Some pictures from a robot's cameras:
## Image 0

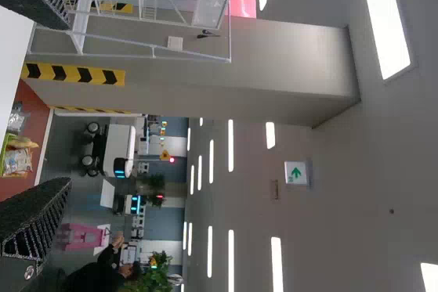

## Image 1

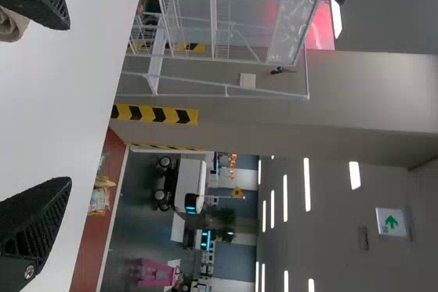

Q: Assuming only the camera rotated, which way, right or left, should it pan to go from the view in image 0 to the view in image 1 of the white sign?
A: Left.
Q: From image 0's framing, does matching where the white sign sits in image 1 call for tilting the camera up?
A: Yes.
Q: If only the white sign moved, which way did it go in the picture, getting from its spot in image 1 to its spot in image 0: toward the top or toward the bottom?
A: Toward the top.
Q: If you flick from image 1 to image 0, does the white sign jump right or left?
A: Left.
